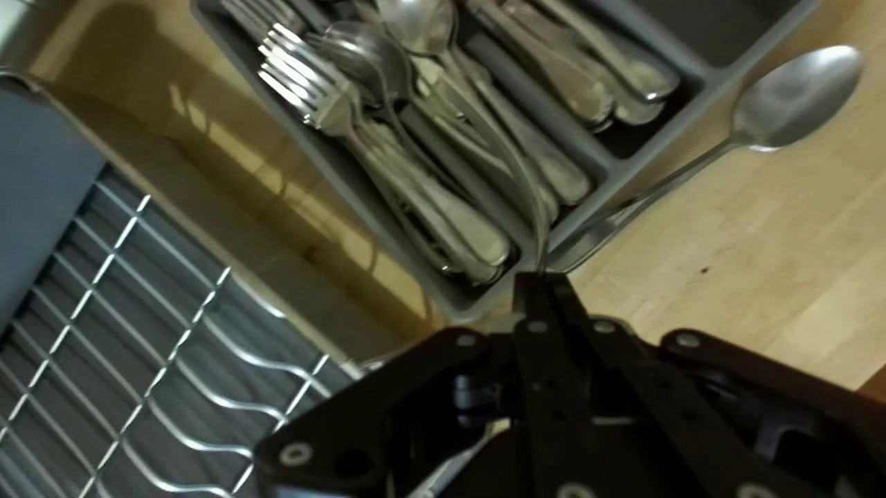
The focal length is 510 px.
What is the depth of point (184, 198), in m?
0.272
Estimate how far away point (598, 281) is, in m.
0.314
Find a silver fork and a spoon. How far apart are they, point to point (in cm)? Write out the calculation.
Silver fork: pixel (296, 73), depth: about 33.0 cm
Spoon: pixel (798, 95), depth: about 27.6 cm
Offset across the image: about 29.0 cm
Depth offset = 33.0 - 27.6 = 5.4 cm
Straight-line distance = sqrt(offset across the image^2 + depth offset^2) = sqrt(29.0^2 + 5.4^2) = 29.5 cm
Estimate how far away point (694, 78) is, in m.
0.269
